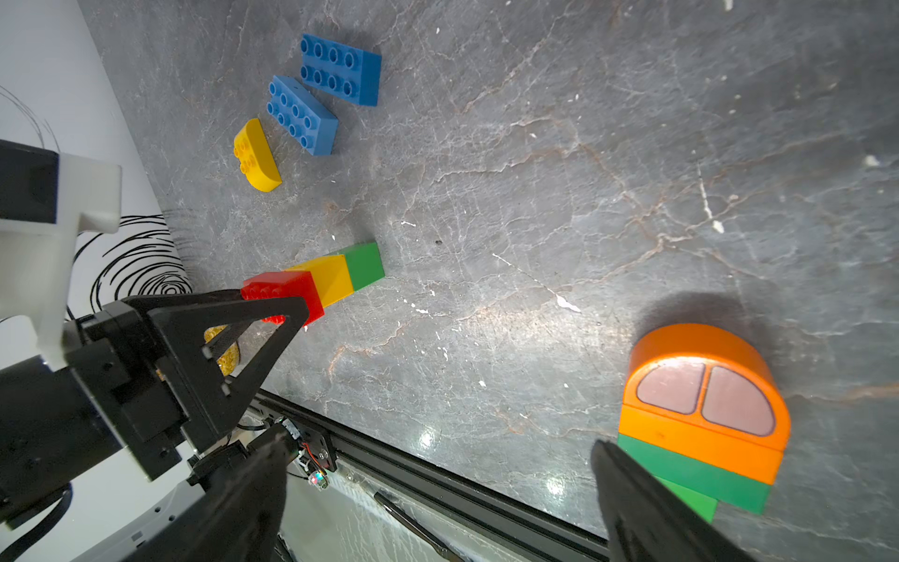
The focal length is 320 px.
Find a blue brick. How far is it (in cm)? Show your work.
Position in the image: (307, 120)
Endpoints: (269, 84), (332, 144)
Size in pixels = sqrt((332 - 269)**2 + (144 - 84)**2) = 87 px
Physical size ~ 7.1 cm
Depth = focal length * physical size / size in pixels = 320 * 7.1 / 87 = 26.1 cm
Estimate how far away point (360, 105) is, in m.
0.251
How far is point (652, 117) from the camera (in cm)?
15.5
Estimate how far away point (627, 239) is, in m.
0.178
